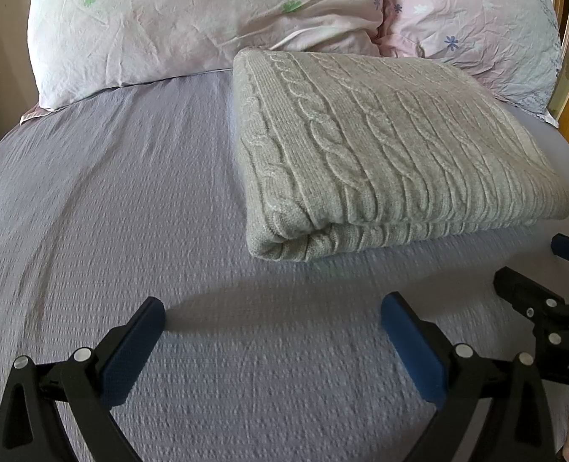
In this picture, how far from the camera is the point at x=455, y=55? Measure in millimetres.
218 millimeters

In this picture, how far from the camera is the point at x=313, y=309? Measure in millimetres.
106 millimeters

In this picture, how far from the camera is the point at x=427, y=256? Measure in millimetres.
122 millimeters

